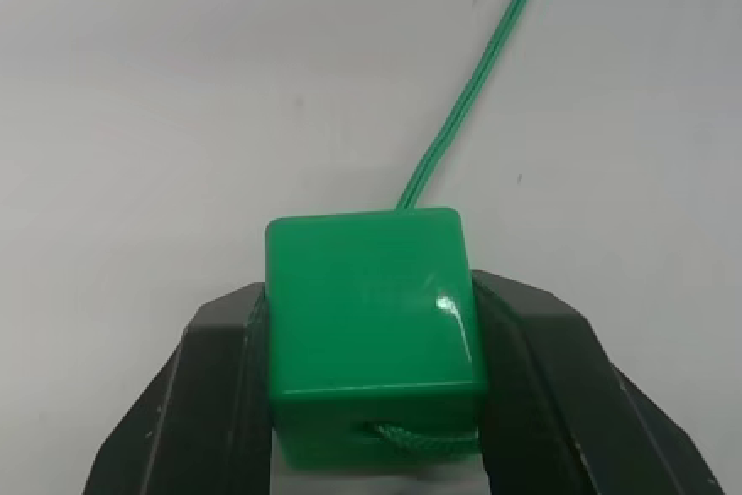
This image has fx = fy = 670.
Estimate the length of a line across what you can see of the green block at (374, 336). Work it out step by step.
True size ≈ 3.8 cm
Edge pixels: (367, 214), (383, 470)
Size in pixels = √((383 − 367)² + (470 − 214)²) = 256 px
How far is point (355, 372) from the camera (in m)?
0.081
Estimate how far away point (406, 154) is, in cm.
12.9
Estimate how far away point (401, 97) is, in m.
0.135
